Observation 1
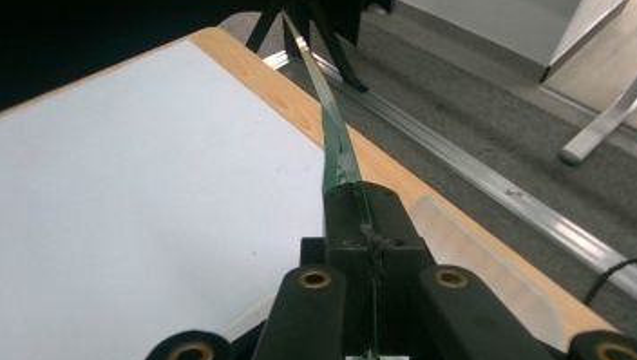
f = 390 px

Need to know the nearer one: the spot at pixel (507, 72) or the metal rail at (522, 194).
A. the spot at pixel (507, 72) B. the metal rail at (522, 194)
B. the metal rail at (522, 194)
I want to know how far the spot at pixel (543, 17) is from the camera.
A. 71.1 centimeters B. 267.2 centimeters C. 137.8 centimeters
C. 137.8 centimeters
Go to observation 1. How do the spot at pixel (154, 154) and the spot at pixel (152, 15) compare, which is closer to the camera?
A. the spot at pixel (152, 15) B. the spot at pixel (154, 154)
B. the spot at pixel (154, 154)
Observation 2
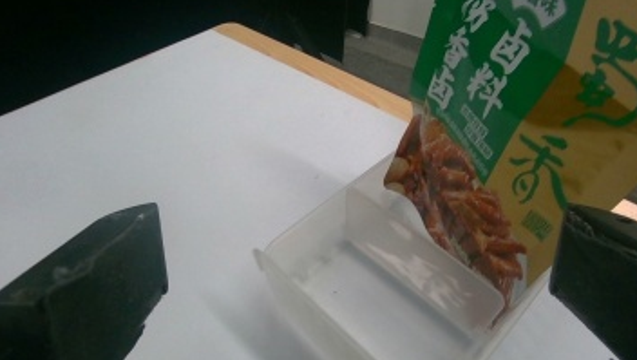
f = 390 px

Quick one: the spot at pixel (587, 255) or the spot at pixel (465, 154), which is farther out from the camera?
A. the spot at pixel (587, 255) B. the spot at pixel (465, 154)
B. the spot at pixel (465, 154)
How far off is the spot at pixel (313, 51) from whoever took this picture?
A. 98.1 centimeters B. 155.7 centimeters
B. 155.7 centimeters
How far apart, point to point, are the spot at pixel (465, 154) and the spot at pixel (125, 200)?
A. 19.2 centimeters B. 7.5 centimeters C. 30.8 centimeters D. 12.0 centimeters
C. 30.8 centimeters
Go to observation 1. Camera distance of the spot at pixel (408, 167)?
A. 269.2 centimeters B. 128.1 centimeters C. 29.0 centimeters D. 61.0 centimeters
B. 128.1 centimeters
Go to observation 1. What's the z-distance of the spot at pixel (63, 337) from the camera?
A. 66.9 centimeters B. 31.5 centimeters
B. 31.5 centimeters
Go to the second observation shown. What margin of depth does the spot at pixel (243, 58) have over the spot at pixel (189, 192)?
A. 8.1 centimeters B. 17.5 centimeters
B. 17.5 centimeters
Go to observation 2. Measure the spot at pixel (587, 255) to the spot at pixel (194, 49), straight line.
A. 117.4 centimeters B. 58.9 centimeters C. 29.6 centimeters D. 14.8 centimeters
B. 58.9 centimeters
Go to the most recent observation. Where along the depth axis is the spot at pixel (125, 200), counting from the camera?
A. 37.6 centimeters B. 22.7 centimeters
A. 37.6 centimeters
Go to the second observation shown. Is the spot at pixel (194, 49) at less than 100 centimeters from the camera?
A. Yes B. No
A. Yes
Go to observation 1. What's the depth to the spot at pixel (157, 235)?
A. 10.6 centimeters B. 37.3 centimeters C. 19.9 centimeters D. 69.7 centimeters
B. 37.3 centimeters
